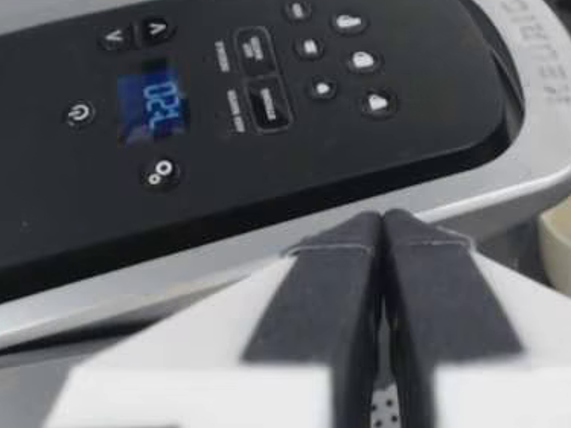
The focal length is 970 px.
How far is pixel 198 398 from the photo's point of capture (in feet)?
0.216

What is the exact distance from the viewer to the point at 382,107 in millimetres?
259

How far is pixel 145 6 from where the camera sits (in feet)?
0.948

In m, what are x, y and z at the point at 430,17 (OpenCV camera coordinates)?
(0.042, -0.057, 0.280)

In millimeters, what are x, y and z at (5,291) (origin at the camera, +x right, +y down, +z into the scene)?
(-68, 19, 248)

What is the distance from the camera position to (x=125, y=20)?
0.284 m

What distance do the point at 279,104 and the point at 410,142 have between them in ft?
0.120

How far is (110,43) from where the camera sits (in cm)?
28.0

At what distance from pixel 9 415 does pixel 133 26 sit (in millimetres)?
114

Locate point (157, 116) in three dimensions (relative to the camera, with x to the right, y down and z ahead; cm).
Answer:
(-3.4, -2.6, 26.3)

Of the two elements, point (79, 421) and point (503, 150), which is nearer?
point (79, 421)

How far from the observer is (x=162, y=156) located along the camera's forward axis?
0.256 m

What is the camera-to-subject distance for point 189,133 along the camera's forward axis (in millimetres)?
259

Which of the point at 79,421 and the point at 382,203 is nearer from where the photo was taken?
the point at 79,421

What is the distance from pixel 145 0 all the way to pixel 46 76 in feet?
0.126

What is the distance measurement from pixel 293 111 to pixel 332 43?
2.7cm

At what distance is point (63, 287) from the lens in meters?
0.246

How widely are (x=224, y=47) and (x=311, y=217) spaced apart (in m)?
0.060

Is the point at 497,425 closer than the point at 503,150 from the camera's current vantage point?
Yes

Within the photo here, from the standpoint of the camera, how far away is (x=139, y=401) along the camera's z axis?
6.6 centimetres

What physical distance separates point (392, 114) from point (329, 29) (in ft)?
0.119
